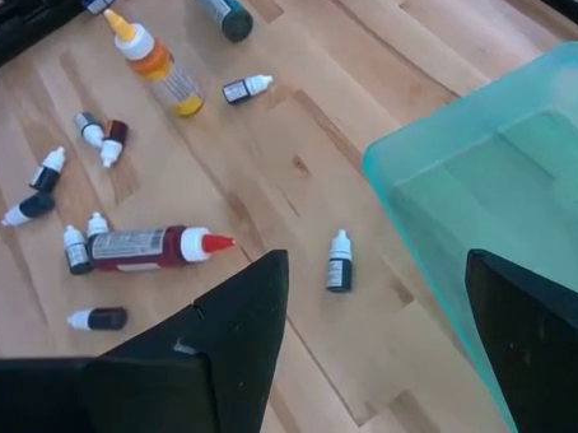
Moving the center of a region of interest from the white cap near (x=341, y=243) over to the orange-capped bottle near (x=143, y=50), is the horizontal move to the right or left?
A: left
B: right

A

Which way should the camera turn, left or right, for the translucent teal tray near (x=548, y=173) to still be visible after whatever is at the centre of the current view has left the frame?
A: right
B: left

A

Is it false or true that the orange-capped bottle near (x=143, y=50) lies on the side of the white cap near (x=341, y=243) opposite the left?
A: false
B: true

A

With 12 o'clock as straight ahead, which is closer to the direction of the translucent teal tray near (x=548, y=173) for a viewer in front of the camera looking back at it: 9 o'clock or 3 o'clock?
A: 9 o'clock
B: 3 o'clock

A

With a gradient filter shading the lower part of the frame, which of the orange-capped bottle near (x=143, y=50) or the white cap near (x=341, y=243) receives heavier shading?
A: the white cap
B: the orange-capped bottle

A

